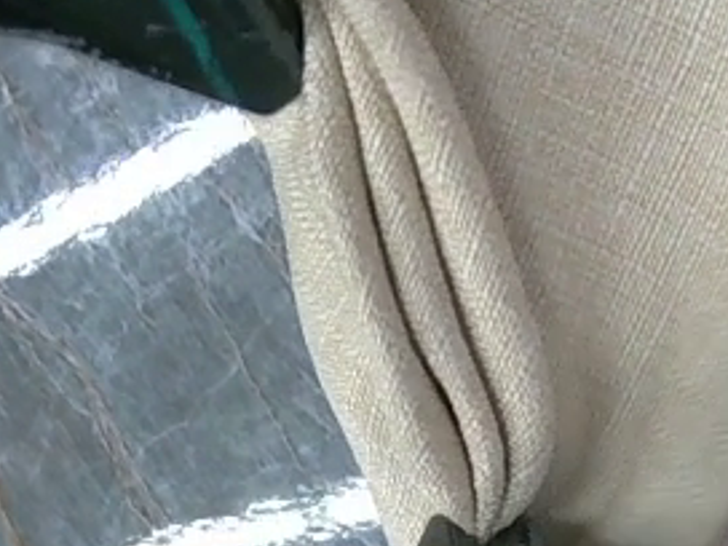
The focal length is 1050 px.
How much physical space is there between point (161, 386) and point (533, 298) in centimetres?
8.3

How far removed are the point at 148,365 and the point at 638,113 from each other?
104mm

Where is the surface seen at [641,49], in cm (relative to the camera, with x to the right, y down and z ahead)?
(3.3, -2.7, 12.6)

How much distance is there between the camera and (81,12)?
12.0 centimetres

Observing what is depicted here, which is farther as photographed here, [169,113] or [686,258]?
[169,113]

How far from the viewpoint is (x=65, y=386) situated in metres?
0.208

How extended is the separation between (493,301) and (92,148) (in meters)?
0.090

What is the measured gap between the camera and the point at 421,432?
5.24 inches

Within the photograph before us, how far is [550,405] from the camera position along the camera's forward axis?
13.0 cm

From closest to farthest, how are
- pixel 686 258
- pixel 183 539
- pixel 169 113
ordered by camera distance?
1. pixel 686 258
2. pixel 169 113
3. pixel 183 539

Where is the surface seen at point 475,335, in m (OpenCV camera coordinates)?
(0.014, 0.008, 0.131)

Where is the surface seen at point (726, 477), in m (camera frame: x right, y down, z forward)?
(0.046, 0.026, 0.127)

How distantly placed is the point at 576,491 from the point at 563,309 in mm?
25

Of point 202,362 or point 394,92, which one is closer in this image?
point 394,92

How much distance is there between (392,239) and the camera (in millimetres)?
133

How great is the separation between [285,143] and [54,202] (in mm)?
75

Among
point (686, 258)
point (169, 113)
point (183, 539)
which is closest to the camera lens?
point (686, 258)

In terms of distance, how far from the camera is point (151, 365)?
193mm

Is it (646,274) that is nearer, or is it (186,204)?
(646,274)

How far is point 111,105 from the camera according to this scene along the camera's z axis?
184mm

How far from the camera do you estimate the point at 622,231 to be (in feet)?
0.429

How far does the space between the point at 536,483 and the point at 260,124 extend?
58mm

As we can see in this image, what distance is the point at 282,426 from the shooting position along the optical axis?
178 mm
